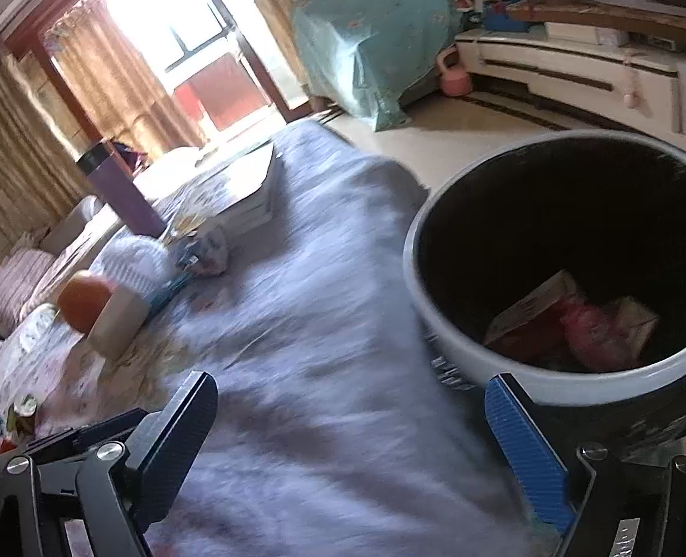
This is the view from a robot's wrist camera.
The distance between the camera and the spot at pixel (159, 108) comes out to three thousand one hundred five millimetres.
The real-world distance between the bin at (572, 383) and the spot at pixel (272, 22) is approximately two thousand six hundred fifty-one millimetres.
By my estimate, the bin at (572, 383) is one hundred fifteen millimetres from the camera.
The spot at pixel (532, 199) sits two hundred forty-three millimetres from the camera.
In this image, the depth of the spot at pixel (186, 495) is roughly one hundred eighty-two millimetres.
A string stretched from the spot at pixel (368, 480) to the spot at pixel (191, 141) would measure three thousand nine hundred forty-three millimetres.
